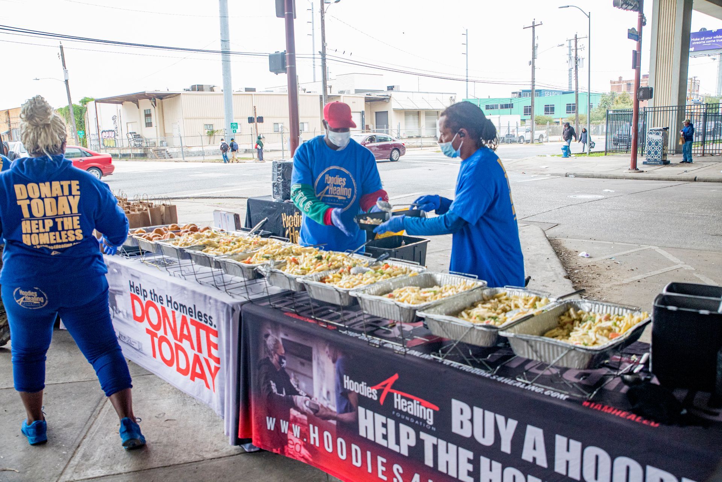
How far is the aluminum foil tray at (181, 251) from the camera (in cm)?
376.8
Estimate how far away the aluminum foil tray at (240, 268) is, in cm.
322.1
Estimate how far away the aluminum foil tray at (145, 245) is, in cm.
410.9
